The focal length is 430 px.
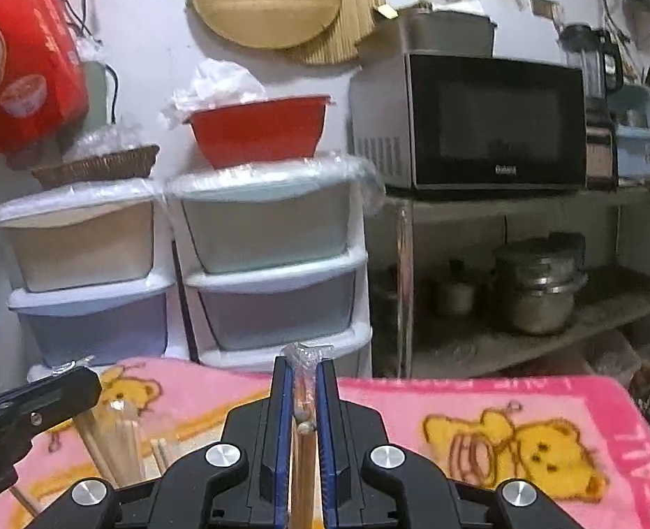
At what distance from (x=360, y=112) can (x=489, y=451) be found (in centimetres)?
79.1

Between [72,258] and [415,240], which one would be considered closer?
[72,258]

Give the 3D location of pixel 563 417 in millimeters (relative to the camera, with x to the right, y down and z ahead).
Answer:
(304, 192, 458)

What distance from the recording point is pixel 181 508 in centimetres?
6.4

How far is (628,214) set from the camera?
4.465 feet

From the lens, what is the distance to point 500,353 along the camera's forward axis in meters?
0.912

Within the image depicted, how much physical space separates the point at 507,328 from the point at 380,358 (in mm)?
352

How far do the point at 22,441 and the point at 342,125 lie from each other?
104.8 centimetres

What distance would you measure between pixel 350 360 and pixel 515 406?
38.2cm

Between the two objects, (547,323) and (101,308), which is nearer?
(101,308)

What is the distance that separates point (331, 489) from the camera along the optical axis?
0.250ft

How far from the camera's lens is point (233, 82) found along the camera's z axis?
81.5cm

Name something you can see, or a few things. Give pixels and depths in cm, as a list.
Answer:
- pink-blanketed worktop (551, 422): 45.1 cm

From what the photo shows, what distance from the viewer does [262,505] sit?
7.1 cm

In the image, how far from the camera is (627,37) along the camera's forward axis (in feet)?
4.098

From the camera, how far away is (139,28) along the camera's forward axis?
2.835ft

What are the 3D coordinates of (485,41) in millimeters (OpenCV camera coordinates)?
(331, -449, 742)

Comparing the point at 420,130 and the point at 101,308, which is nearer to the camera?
the point at 101,308
